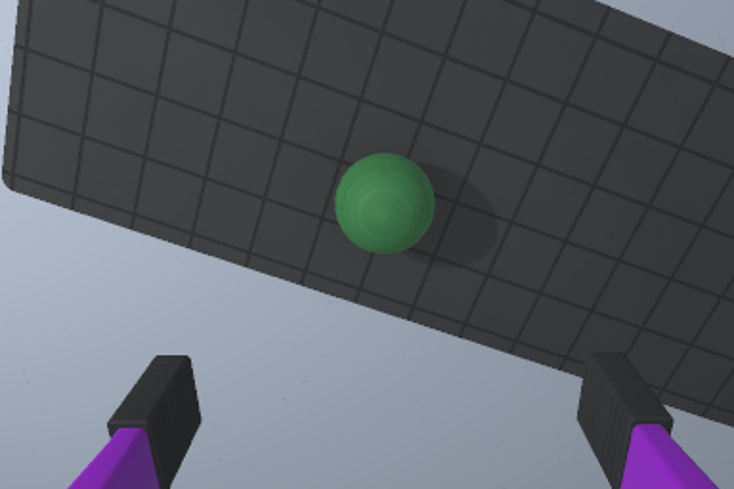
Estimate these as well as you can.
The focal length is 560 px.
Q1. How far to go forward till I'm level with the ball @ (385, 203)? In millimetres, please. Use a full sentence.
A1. The gripper's remaining advance to be level with the ball @ (385, 203) is 195 mm.

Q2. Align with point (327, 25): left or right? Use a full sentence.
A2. Point (327, 25) is positioned to the gripper's left.

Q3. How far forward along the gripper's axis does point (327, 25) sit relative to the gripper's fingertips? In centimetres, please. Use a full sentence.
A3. Depth-wise, along the approach, point (327, 25) lies in front of the fingers by 25.9 cm.

